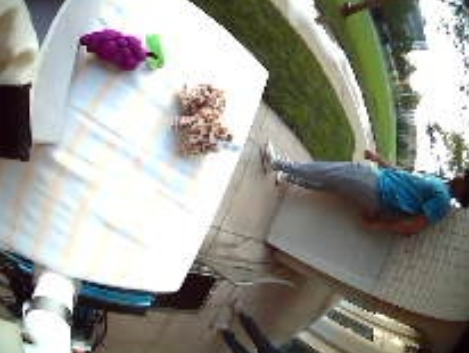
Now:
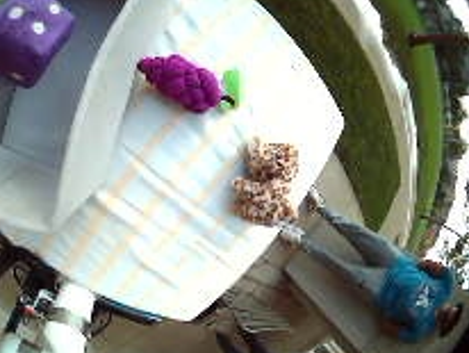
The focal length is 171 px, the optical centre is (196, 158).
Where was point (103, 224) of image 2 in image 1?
[64, 186]
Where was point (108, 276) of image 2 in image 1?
[77, 247]
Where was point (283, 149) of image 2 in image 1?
[207, 86]
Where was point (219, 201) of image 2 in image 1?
[165, 145]
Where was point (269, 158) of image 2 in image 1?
[196, 93]
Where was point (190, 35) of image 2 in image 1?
[119, 18]
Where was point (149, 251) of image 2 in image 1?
[111, 207]
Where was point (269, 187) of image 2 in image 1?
[200, 115]
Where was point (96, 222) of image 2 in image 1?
[57, 185]
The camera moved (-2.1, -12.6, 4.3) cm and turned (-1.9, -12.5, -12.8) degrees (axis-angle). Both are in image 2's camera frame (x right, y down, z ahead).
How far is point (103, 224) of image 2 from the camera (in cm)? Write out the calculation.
In image 1: (64, 186)
Lens distortion: too large to triangulate
Estimated depth ≈ 27.6 cm
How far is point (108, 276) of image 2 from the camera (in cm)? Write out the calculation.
In image 1: (77, 247)
Lens distortion: too large to triangulate
Estimated depth ≈ 29.5 cm
